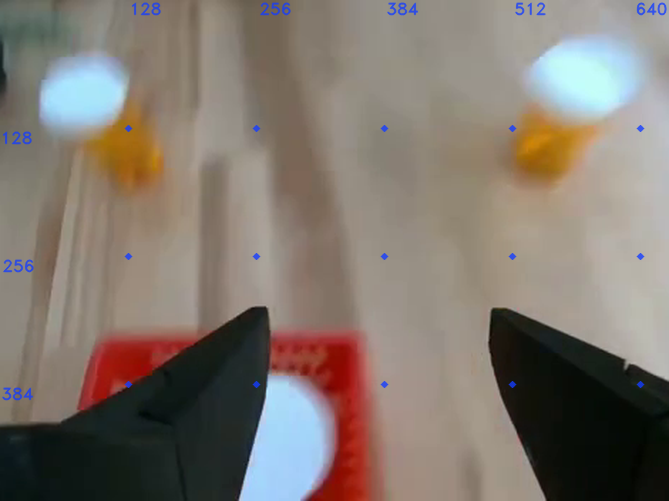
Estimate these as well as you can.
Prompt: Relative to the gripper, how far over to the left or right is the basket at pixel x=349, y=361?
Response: 0.8 cm left

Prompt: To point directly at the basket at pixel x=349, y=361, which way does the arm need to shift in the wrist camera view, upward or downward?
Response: Down

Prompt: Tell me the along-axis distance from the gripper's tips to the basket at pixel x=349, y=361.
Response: 5.8 cm

